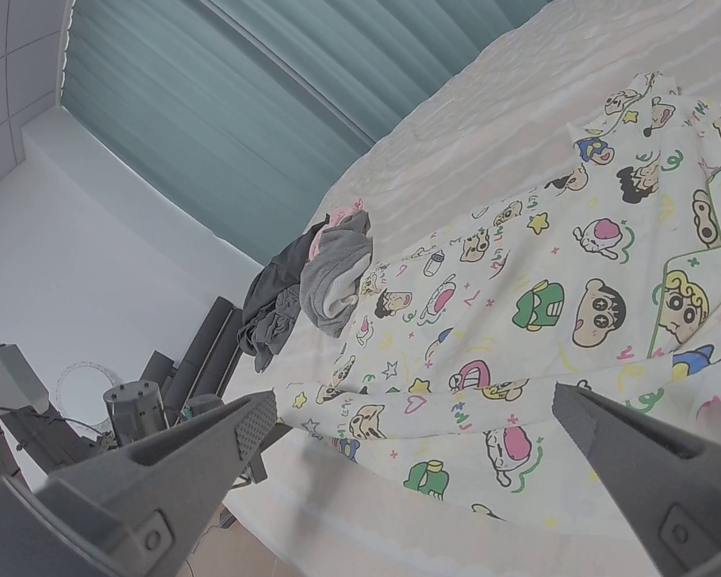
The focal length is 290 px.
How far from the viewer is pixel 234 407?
8.5 centimetres

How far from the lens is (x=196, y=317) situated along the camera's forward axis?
2.36 m

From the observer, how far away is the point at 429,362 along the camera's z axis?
28.2cm

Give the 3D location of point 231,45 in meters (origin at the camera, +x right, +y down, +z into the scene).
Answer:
(-0.775, -1.300, 1.265)

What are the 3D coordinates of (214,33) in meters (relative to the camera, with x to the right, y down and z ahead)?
(-0.882, -1.361, 1.217)

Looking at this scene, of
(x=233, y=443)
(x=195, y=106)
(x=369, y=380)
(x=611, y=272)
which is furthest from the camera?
(x=195, y=106)

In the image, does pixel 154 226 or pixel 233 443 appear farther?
pixel 154 226

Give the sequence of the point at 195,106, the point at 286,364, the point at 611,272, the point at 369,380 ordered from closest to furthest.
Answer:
the point at 611,272, the point at 369,380, the point at 286,364, the point at 195,106

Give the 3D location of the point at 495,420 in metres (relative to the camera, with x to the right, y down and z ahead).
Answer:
(0.093, 0.097, 0.190)

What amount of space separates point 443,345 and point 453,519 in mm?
150

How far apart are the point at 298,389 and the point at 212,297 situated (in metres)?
2.38

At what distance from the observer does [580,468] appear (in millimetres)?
134

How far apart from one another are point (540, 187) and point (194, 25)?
78.75 inches

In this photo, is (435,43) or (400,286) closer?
(400,286)

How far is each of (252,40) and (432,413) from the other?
6.079ft

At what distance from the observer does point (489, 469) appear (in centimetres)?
18.6

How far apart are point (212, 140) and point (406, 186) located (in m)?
1.77

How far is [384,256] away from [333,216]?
351mm

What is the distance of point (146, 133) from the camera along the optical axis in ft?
5.94

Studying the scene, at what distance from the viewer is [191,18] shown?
3.766 feet

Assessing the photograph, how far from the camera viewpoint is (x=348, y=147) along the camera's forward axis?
5.349 feet

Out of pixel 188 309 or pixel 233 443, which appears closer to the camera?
pixel 233 443

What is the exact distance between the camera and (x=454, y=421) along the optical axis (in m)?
0.22
